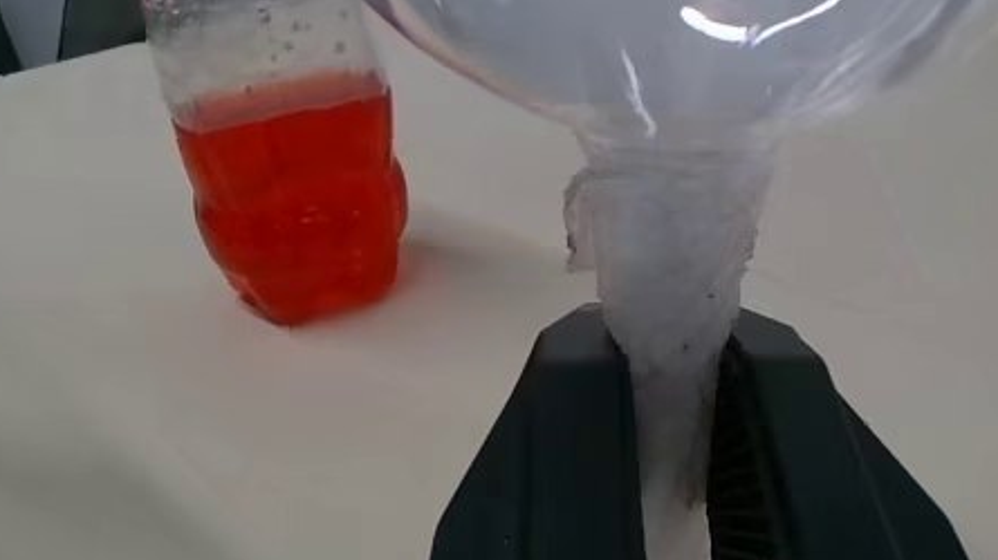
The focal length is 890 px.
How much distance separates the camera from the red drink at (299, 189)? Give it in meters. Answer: Looks like 0.261 meters.
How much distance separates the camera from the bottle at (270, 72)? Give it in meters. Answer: Looks like 0.249 meters.
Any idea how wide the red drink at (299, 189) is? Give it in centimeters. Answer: My estimate is 6.3 centimeters.
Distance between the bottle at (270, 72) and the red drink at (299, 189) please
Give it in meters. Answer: Looks like 0.035 meters.
